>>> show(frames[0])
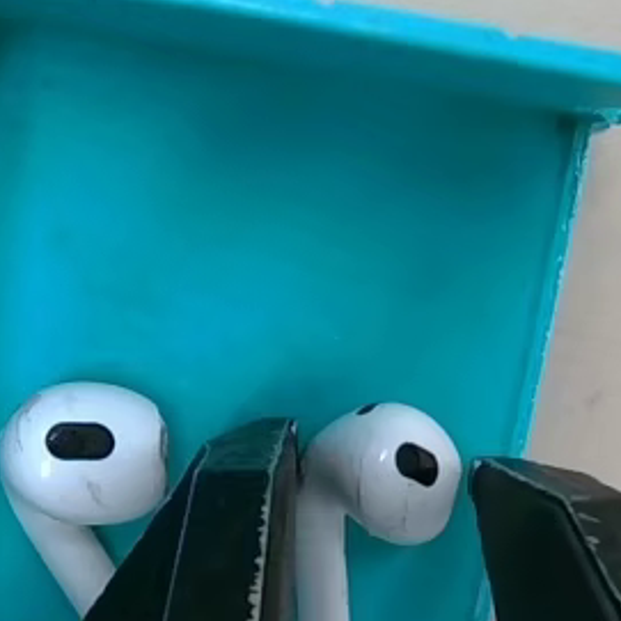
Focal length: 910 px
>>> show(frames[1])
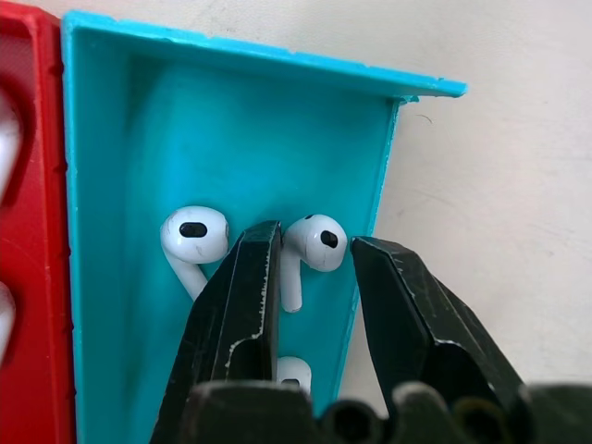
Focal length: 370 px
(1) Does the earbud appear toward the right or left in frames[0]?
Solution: left
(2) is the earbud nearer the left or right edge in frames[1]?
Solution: left
